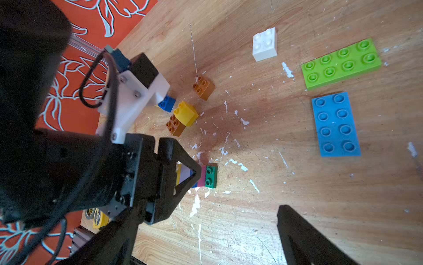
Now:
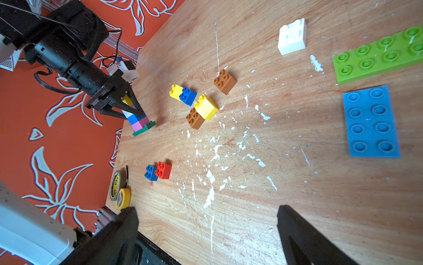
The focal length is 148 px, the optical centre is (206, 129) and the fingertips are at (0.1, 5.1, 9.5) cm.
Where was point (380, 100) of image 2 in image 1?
[342, 105]
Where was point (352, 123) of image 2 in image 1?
[321, 126]
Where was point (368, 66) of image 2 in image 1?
[331, 74]
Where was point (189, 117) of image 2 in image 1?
[169, 125]
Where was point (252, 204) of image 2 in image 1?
[237, 208]
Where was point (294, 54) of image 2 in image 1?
[267, 61]
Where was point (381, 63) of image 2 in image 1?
[341, 72]
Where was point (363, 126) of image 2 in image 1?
[330, 128]
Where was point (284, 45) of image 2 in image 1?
[258, 53]
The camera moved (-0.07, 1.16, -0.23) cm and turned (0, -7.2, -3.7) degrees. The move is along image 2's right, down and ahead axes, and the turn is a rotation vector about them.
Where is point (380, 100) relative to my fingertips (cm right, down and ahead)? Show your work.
Match in image 1: (342, 105)
Lens distortion: small
Without the rotation = (342, 105) rotated by (0, 7.2, 3.7) degrees = (383, 112)
Disparity in y = 112 - 100 = 12 px
Pixels from centre = 112 - 129 = -17 px
Depth = (focal length × move down - pixels from centre × move ahead) / disparity = (148 × 1.16 - (-17) × (-0.23)) / 12 = (171.68 - 3.91) / 12 = 167.77 / 12 = 14.0 cm
Right of the camera ≈ 16.4 cm
Down from the camera ≈ -2.5 cm
Offset = (right, down, depth) - fingertips = (16.4, -2.5, 14.0) - (0.1, 5.1, 9.5) = (16.3, -7.6, 4.5) cm
Between the fingers? no
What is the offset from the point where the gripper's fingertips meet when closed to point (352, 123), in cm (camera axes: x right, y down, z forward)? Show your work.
Match in image 1: (321, 126)
Lens distortion: small
Without the rotation = (321, 126) rotated by (0, 7.2, 3.7) degrees = (354, 135)
Disparity in y = 135 - 123 = 12 px
Pixels from centre = 135 - 129 = 6 px
Depth = (focal length × move down - pixels from centre × move ahead) / disparity = (148 × 1.16 - 6 × (-0.23)) / 12 = (171.68 - (-1.38)) / 12 = 173.06 / 12 = 14.4 cm
Right of the camera = (x - centre x) × depth / focal length = (352 - 206) × 14.4 / 148 = 14.2 cm
Down from the camera = (y - centre y) × depth / focal length = (123 - 129) × 14.4 / 148 = -0.6 cm
Offset = (right, down, depth) - fingertips = (14.2, -0.6, 14.4) - (0.1, 5.1, 9.5) = (14.1, -5.7, 4.9) cm
Between the fingers? no
